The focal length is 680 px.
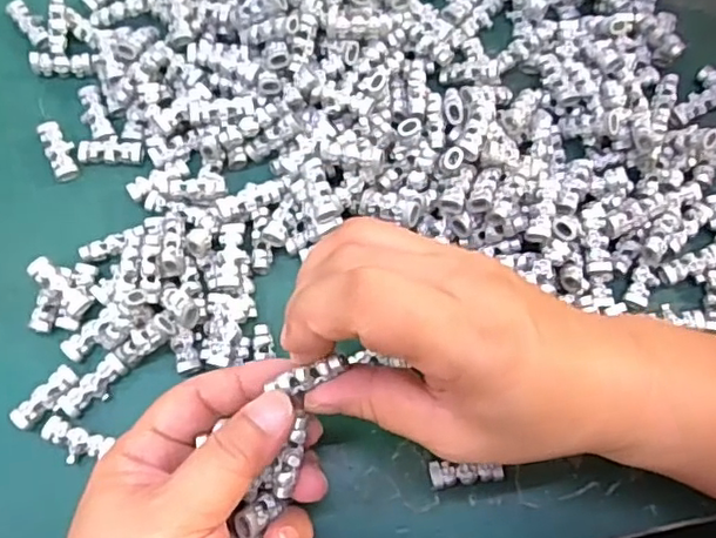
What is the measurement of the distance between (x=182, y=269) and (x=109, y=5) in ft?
0.51

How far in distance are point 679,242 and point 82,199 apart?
0.28 metres

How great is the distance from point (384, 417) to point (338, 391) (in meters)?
0.02

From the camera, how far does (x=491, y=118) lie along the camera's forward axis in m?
0.32

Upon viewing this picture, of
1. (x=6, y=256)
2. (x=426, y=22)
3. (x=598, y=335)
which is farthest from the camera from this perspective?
(x=426, y=22)

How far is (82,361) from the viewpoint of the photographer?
0.29m

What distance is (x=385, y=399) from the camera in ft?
0.76

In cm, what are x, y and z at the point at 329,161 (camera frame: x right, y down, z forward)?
(-1.3, -4.9, 30.9)

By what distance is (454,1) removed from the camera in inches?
13.90

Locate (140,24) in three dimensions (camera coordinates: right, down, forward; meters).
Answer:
(-0.115, -0.129, 0.356)

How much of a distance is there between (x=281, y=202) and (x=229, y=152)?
0.119 ft

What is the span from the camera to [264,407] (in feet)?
0.76

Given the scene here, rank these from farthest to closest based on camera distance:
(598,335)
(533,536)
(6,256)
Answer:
(6,256), (533,536), (598,335)

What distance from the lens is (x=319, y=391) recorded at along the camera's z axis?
23.5 centimetres

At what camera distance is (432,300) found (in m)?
0.19

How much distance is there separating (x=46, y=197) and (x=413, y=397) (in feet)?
0.67

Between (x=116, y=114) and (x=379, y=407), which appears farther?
(x=116, y=114)

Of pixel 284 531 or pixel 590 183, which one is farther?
pixel 590 183

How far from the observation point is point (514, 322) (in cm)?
19.9

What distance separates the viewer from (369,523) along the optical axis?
11.01 inches

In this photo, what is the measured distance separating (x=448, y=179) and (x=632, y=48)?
0.424ft

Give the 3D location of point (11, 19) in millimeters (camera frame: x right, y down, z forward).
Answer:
(-179, -128, 348)

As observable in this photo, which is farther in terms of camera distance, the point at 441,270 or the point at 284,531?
the point at 284,531
